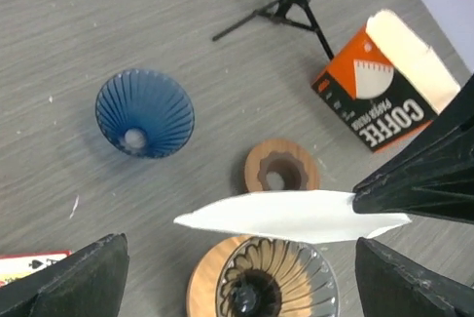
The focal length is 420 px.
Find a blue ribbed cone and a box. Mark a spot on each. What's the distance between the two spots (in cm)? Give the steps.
Blue ribbed cone: at (145, 116), depth ≈ 46.1 cm
Box: at (385, 85), depth ≈ 50.6 cm
Offset across the image ≈ 28.3 cm
Depth offset = 50.6 - 46.1 = 4.5 cm
Straight-line distance = √(offset across the image² + depth offset²) = √(28.3² + 4.5²) = 28.7 cm
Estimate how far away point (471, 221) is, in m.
0.230
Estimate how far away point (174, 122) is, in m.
0.443
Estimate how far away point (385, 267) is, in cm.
11.4
